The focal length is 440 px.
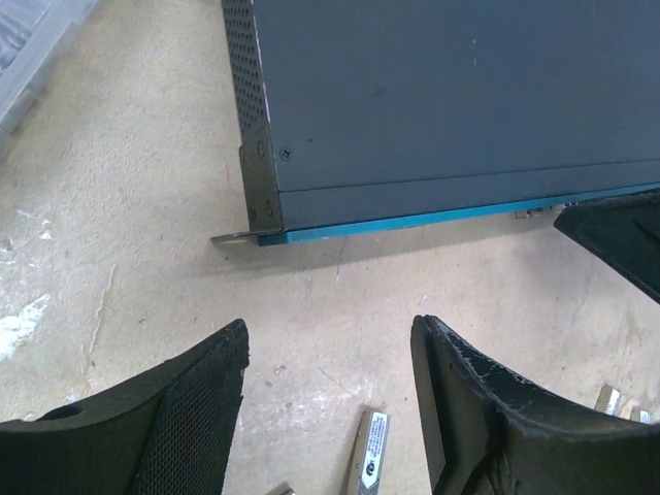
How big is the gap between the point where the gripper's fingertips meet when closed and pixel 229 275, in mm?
78

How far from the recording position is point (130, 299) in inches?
7.53

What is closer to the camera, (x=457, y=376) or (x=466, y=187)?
(x=457, y=376)

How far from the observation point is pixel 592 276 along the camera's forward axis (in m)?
0.319

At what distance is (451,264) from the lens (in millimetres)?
263

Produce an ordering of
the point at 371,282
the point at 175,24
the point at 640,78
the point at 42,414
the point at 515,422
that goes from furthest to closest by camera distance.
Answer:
the point at 640,78
the point at 371,282
the point at 175,24
the point at 42,414
the point at 515,422

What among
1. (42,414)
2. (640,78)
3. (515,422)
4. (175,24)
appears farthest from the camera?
(640,78)

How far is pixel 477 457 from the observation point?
88 millimetres

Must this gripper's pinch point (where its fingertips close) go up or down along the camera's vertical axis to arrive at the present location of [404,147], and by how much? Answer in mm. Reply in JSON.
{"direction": "up", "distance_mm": 70}

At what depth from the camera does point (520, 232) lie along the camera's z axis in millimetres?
288

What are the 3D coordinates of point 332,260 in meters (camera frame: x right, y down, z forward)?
(0.002, 0.007, 0.230)

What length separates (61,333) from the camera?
7.12 inches

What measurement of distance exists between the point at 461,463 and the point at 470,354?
0.026 m

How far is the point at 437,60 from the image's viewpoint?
20.8cm

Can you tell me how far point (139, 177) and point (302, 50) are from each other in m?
0.087

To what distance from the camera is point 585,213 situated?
0.691 feet

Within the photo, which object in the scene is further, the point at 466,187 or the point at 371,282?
the point at 371,282

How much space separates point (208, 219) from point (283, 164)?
0.170ft

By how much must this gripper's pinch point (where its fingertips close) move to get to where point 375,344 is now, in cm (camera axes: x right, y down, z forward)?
(2.3, 2.8, 9.2)

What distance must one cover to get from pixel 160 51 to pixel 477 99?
150mm

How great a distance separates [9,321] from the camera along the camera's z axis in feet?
0.571

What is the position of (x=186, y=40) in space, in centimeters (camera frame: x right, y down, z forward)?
(-6.4, -9.2, 20.2)

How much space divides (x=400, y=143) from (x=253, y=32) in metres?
0.075

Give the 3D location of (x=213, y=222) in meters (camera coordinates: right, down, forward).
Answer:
(-0.053, -0.011, 0.206)

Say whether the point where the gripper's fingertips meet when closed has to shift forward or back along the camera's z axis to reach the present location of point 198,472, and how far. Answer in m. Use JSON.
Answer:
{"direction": "back", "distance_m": 0.046}

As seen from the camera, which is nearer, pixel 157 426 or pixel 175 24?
pixel 157 426
